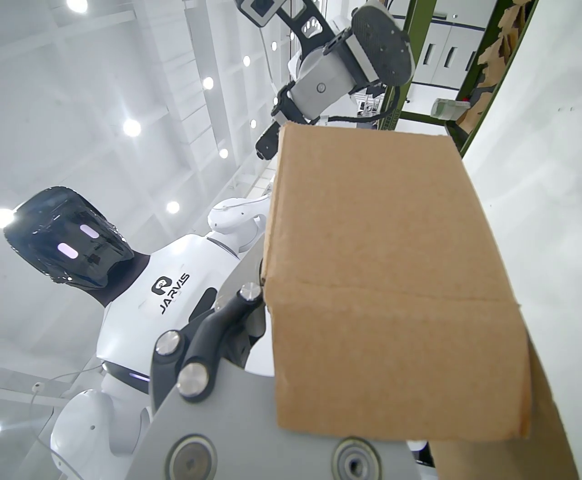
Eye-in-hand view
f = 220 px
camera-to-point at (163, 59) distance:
3.4 m.
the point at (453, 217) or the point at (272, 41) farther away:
The point at (272, 41).
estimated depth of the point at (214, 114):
4.6 m.
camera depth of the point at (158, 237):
4.3 m.
